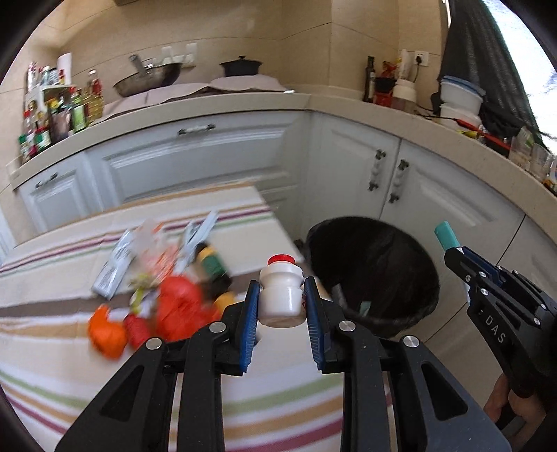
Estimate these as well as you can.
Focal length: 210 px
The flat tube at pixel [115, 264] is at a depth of 202 mm.
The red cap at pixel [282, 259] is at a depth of 125 mm.
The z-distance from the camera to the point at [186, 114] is 523 mm.
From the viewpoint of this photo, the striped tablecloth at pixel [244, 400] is 128 mm away.
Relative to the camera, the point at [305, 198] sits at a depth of 922 mm.
